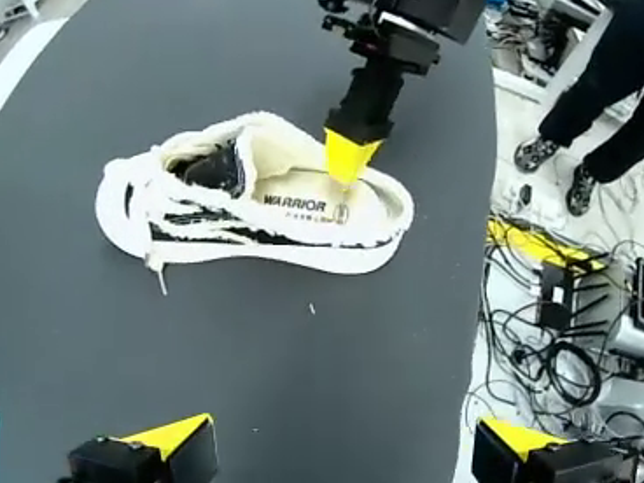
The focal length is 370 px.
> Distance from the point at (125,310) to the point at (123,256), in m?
It comes to 0.050 m.
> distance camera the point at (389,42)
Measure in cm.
The point at (389,42) sits about 17.3 cm away.
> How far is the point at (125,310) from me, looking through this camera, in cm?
28.8 cm from the camera.
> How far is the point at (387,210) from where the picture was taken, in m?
The point at (387,210) sits about 0.280 m away.
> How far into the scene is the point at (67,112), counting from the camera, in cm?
Maybe 37.3 cm.
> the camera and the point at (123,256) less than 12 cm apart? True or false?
false
